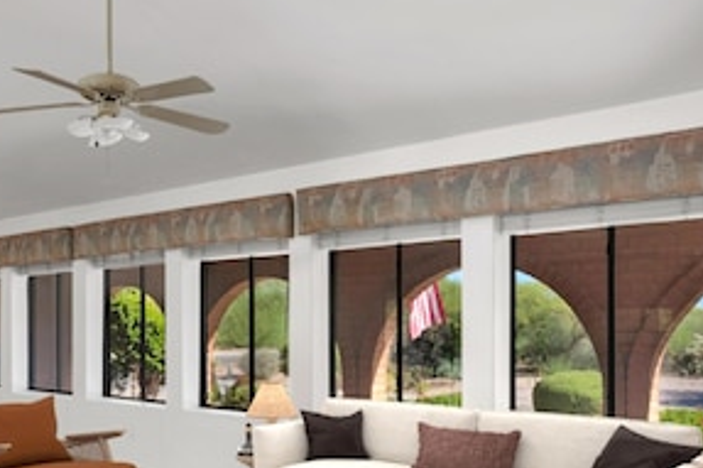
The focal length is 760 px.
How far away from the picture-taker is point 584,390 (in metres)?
5.64

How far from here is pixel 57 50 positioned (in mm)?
4910

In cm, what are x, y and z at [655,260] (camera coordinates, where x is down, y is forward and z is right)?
(22, 571, 214)

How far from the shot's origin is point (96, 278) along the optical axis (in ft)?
25.9

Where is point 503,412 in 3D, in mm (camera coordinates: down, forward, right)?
(1156, 4890, 959)

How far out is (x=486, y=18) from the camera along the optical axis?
4.17 metres

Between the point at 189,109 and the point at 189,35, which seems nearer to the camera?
the point at 189,35

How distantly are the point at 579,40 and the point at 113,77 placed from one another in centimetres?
241

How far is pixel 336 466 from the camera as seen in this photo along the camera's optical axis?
490 cm

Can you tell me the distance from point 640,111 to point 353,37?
1.76m

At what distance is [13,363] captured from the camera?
8635 millimetres

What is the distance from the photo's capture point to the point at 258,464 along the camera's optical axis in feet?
17.1

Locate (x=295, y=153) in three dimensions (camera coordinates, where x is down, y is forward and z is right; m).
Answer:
(-0.61, 6.11, -0.46)

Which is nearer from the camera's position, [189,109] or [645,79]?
[645,79]

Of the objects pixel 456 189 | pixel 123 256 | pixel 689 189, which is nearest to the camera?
pixel 689 189

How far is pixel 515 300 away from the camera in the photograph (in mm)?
5397

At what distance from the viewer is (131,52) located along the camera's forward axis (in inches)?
191

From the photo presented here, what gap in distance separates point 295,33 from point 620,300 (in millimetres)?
2742

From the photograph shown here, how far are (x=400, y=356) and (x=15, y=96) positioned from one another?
3.52 meters

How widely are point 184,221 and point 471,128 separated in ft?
9.15

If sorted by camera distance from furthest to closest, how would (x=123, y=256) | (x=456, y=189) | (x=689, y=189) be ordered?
(x=123, y=256), (x=456, y=189), (x=689, y=189)

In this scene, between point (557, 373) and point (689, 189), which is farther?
point (557, 373)

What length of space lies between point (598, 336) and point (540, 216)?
94 centimetres
